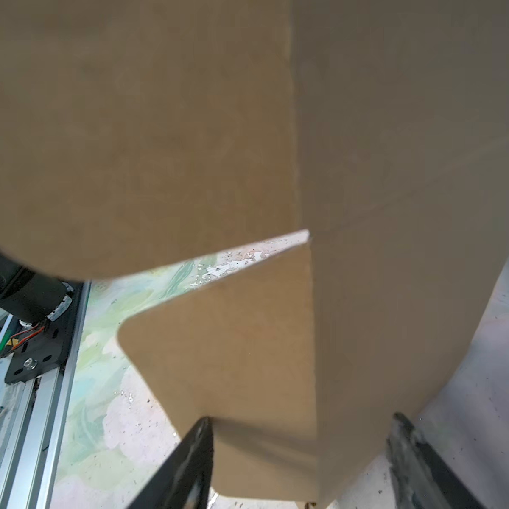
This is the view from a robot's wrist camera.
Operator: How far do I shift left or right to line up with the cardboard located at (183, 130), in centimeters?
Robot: left: 1.9 cm
